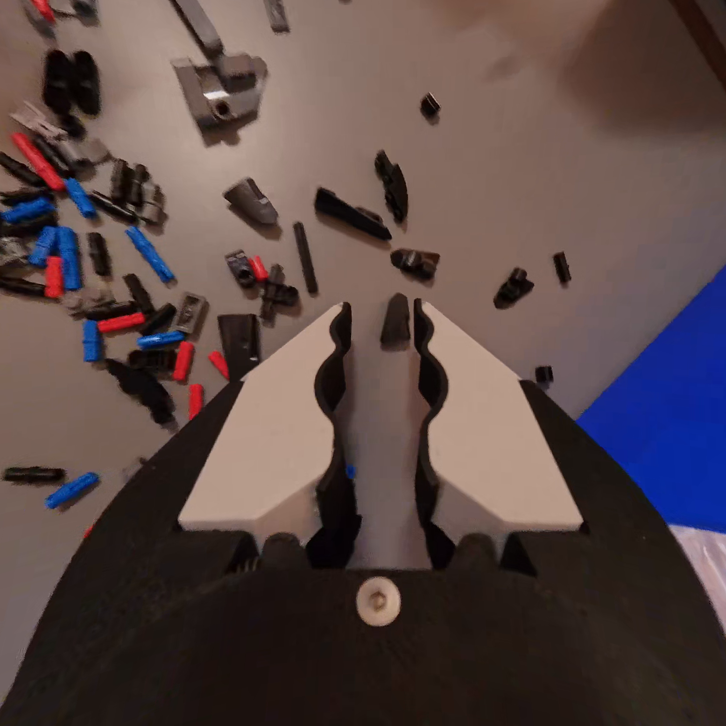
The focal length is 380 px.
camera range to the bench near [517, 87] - 19 centimeters
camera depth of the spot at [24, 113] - 14 centimeters
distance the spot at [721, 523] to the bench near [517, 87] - 21 centimeters
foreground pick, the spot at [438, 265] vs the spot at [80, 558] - The spot at [80, 558]
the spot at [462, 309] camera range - 18 centimeters
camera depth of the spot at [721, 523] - 10 centimeters
